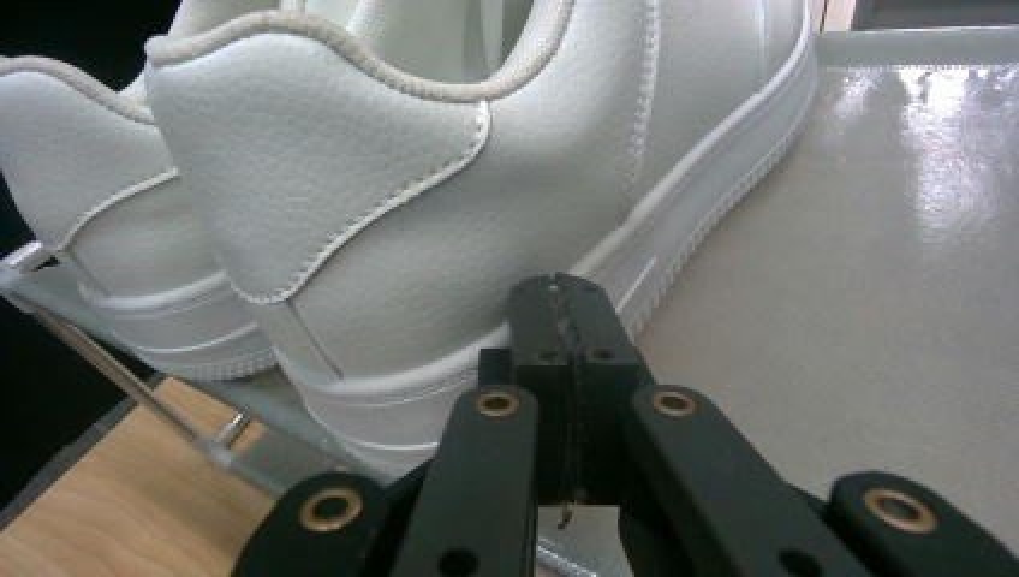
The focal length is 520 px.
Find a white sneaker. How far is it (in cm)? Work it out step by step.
Position in the image: (87, 164)
Endpoints: (38, 57), (193, 378)
Size in pixels = √((193 − 38)² + (378 − 57)²) = 356 px
Physical size ≈ 9.1 cm
Distance from the camera = focal length × physical size / size in pixels = 520 × 9.1 / 356 = 13.3 cm
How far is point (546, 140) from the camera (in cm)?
8.8
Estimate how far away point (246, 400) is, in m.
0.16
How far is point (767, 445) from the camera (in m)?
0.12
